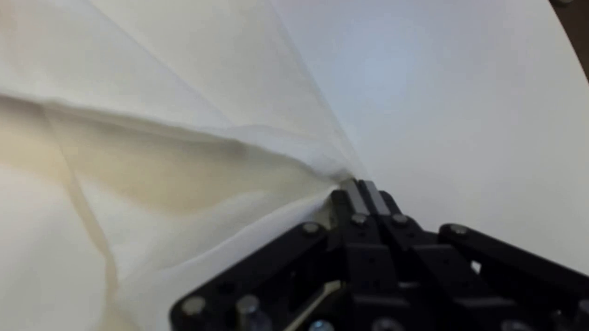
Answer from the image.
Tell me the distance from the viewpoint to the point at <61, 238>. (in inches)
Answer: Approximately 6.9in
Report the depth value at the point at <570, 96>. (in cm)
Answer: Approximately 22.2cm
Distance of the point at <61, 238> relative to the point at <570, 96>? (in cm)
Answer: Approximately 31.2cm
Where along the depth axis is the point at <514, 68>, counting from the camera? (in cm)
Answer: Approximately 22.2cm
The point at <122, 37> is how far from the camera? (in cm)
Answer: Approximately 19.3cm
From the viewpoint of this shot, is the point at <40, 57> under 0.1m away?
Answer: Nope
